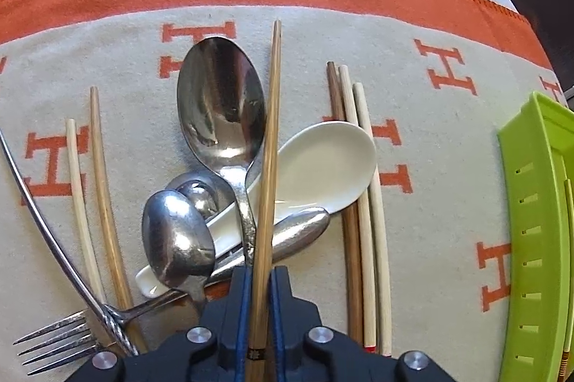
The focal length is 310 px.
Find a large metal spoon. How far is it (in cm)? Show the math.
Pixel: (178, 243)
Opposite edges: (149, 265), (212, 238)
Size in pixels = sqrt((212 - 149)^2 + (265 - 238)^2) = 69 px
Actual size: about 2.9 cm
Distance = focal length * actual size / size in pixels = 310 * 2.9 / 69 = 13.0 cm
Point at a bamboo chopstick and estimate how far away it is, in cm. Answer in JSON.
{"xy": [256, 338], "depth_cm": 10.6}
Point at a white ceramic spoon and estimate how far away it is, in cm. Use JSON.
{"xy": [326, 166], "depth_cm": 14.0}
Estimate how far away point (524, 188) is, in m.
0.147
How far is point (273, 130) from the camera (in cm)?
13.6
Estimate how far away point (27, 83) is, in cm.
15.1
